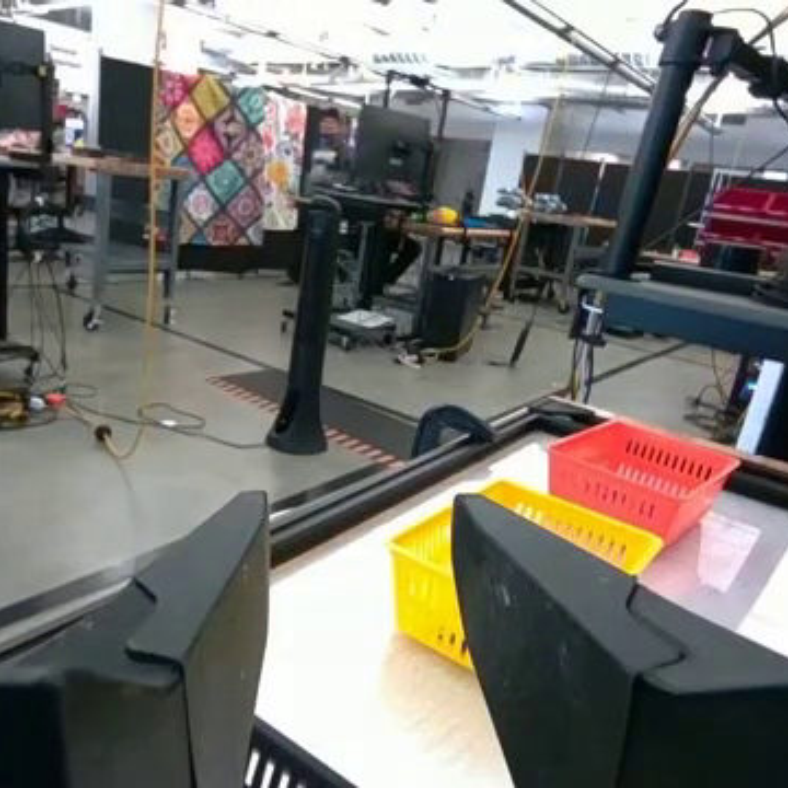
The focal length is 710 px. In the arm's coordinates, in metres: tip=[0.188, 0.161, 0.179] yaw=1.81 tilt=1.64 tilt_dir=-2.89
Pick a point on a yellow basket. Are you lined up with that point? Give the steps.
Yellow basket: at (611, 539)
Going straight down, the gripper lands: below the image
Gap right in the image ≈ 0.201 m
Gap up in the image ≈ 0.303 m
Image right, in the arm's axes = (cos(yaw), sin(yaw)) = (cos(1.81), sin(1.81)) = (-0.237, 0.972)
Image up, in the arm's axes = (-sin(yaw), cos(yaw)) = (-0.972, -0.237)
Move = gap right * image right + gap up * image up = 0.201 * (-0.237, 0.972) + 0.303 * (-0.972, -0.237) = (-0.342, 0.124) m
New position = tip + move = (0.188, 0.161) + (-0.342, 0.124) = (-0.154, 0.285) m
Length of the move = sqrt((-0.342)^2 + 0.124^2) = 0.364 m
Lined up (within 0.02 m)? 0.364 >= 0.02, so no
